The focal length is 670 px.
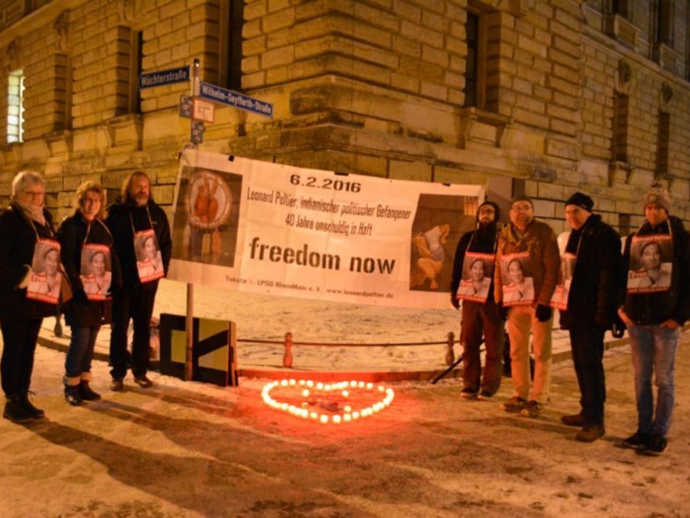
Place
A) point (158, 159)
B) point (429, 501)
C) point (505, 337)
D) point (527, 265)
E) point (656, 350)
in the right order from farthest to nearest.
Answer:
point (158, 159), point (505, 337), point (527, 265), point (656, 350), point (429, 501)

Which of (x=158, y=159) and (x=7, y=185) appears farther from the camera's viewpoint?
(x=7, y=185)

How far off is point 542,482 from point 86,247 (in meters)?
4.39

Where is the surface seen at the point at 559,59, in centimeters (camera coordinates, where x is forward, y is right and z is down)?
(1983, 632, -588)

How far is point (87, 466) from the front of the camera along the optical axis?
182 inches

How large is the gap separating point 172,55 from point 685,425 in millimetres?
15492

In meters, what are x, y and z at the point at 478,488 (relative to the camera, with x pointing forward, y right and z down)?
(4.43, 0.88, 1.51)

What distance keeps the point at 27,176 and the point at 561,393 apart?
19.0ft

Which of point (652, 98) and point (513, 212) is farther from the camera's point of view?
point (652, 98)

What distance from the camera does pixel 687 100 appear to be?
30.5 m

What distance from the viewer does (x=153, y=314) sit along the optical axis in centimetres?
1091

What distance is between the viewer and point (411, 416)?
20.6 feet

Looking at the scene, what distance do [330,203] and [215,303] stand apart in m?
6.31

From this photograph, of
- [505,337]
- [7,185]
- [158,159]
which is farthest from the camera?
[7,185]

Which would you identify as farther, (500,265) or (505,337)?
(505,337)

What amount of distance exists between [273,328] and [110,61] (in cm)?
1381

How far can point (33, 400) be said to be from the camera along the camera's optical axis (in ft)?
20.7

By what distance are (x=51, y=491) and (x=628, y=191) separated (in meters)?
25.0

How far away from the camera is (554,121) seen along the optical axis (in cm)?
1976

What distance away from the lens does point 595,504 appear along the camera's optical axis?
4206 mm

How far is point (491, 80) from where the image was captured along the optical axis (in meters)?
17.9

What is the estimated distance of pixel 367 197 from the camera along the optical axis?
24.0ft

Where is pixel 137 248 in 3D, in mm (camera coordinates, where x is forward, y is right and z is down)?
(6640, -2078, -102)
